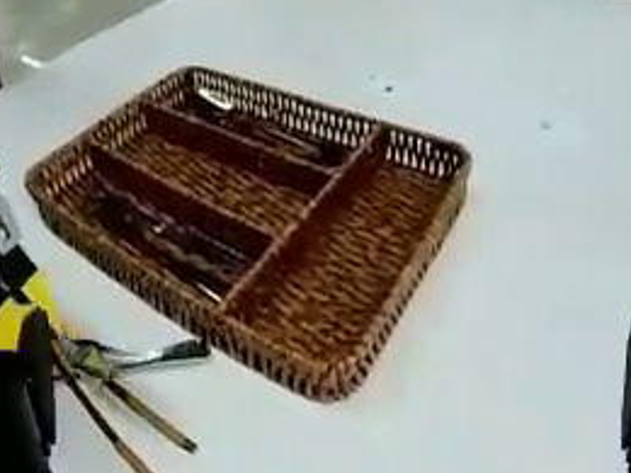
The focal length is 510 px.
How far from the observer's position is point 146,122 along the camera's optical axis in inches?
21.31

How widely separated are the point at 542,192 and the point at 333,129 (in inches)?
8.94

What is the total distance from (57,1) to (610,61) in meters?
3.60

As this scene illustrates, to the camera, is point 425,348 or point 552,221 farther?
point 552,221

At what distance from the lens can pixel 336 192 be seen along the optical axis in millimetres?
435

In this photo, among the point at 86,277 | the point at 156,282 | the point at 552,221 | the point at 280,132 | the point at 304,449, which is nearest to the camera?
the point at 304,449

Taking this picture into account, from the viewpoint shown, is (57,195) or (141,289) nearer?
(141,289)

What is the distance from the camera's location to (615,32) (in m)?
0.72

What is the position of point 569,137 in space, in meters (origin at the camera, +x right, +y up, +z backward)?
(0.298, 0.103, -0.542)

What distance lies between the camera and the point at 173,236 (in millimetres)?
443

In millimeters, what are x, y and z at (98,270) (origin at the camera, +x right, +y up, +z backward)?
(-190, -39, -428)

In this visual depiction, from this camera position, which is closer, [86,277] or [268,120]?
[86,277]

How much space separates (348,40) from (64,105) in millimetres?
422

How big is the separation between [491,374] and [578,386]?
6.9 centimetres

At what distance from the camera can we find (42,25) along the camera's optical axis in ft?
9.04

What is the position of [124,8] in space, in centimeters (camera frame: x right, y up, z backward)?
(-126.8, 141.6, -291.9)

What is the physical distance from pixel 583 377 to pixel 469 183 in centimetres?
23.3

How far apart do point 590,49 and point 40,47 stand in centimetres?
288.8

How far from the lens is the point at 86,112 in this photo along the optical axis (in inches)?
23.58

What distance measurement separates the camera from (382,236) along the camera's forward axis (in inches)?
17.32

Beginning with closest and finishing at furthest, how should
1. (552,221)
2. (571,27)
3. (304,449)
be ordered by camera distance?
1. (304,449)
2. (552,221)
3. (571,27)

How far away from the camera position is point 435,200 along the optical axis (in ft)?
1.52

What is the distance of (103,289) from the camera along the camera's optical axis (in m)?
0.41
